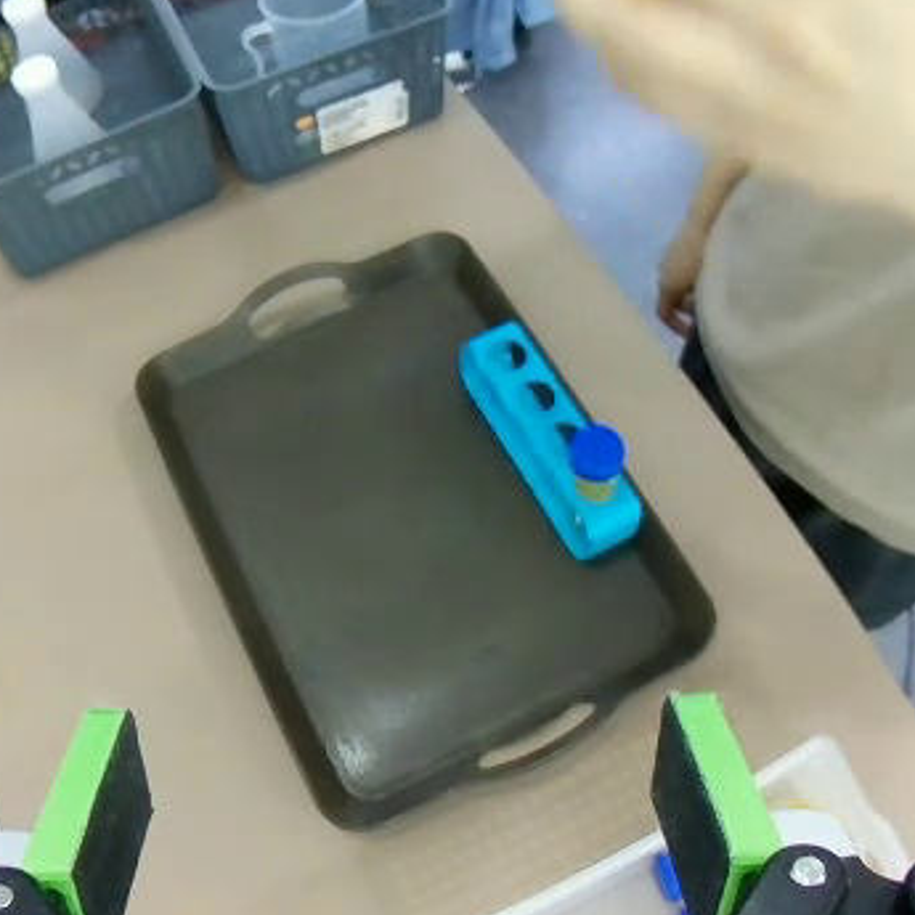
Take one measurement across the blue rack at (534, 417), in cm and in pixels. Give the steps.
True size ≈ 17.5 cm
Edges: (485, 334), (619, 544)
Apparent size = √((619 - 485)² + (544 - 334)²) = 249 px
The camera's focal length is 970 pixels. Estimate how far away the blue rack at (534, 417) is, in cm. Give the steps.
Distance = focal length × true size / apparent size = 970 × 17.5 / 249 = 68.2 cm
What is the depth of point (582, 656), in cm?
62.4
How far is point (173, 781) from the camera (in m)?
0.613
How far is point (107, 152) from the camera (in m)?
0.732
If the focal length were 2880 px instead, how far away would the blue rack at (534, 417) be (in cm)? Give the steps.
Distance = focal length × true size / apparent size = 2880 × 17.5 / 249 = 202.4 cm
